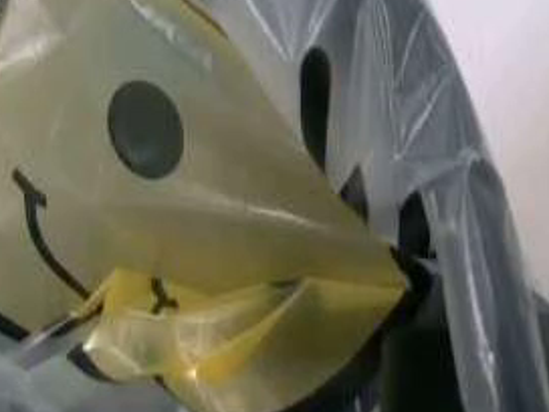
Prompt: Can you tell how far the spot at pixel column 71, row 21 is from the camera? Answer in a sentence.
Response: Measured from the camera, the spot at pixel column 71, row 21 is 134mm away.

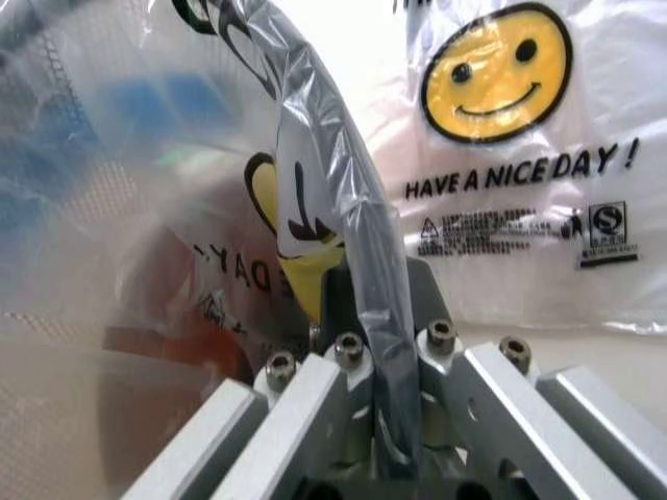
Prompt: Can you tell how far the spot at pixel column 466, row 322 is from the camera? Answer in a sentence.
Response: Measured from the camera, the spot at pixel column 466, row 322 is 376mm away.

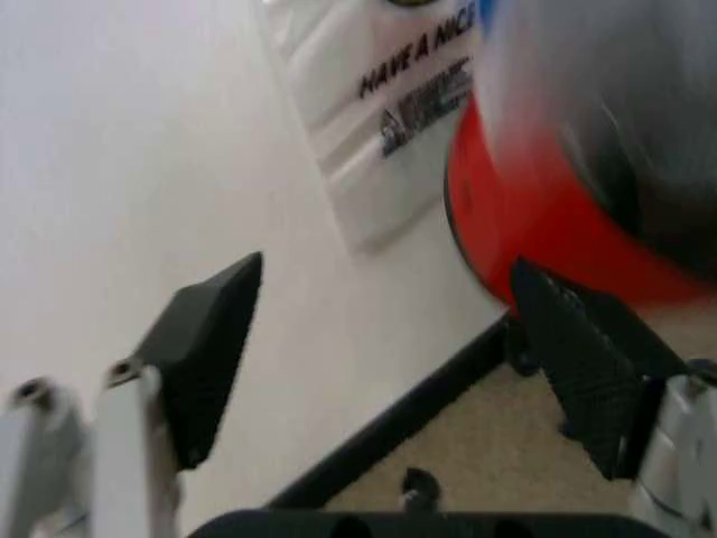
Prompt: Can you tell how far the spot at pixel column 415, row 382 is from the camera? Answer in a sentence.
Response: Measured from the camera, the spot at pixel column 415, row 382 is 490mm away.

